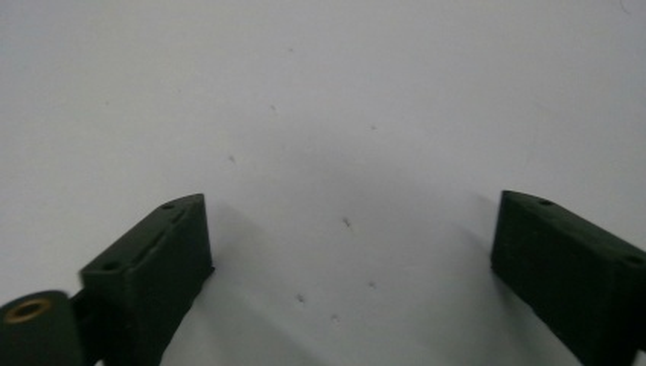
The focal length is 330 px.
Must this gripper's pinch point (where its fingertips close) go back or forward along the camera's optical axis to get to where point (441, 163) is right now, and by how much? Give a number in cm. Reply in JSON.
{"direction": "forward", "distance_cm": 2.1}

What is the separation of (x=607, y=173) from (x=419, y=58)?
0.09 m

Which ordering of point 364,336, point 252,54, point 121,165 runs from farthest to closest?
1. point 252,54
2. point 121,165
3. point 364,336

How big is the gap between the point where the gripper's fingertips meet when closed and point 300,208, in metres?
0.02

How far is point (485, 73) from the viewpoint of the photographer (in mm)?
150

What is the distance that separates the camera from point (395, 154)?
13.4cm

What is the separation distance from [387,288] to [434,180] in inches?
1.81

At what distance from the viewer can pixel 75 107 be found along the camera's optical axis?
0.463 feet

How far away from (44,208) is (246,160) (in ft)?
0.25

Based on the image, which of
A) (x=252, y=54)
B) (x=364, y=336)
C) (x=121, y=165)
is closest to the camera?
(x=364, y=336)

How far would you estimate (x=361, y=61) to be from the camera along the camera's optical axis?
5.97 inches

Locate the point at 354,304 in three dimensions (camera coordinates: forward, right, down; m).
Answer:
(0.113, 0.011, 0.042)

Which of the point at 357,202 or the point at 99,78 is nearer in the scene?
the point at 357,202

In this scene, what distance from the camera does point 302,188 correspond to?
129mm

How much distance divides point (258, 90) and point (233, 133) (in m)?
0.02

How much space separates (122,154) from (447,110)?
13.6cm

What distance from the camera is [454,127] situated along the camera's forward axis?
13.9cm

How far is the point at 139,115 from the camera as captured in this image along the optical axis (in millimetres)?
140

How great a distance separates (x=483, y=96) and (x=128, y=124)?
15.3 cm

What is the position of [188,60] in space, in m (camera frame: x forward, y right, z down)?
(0.151, -0.061, -0.056)

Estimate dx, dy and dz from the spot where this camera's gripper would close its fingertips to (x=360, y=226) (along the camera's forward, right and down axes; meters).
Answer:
(0.011, 0.005, 0.010)

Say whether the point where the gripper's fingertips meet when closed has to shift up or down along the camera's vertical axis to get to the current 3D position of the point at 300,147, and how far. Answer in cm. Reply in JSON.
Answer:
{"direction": "up", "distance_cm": 2.1}

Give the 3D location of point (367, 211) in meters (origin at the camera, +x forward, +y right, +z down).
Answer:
(0.125, 0.017, 0.011)

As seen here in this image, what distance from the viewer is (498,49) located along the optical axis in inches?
6.12

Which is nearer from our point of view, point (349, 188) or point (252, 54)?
point (349, 188)

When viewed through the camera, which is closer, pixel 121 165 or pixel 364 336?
pixel 364 336

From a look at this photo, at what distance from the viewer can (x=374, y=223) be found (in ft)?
0.41
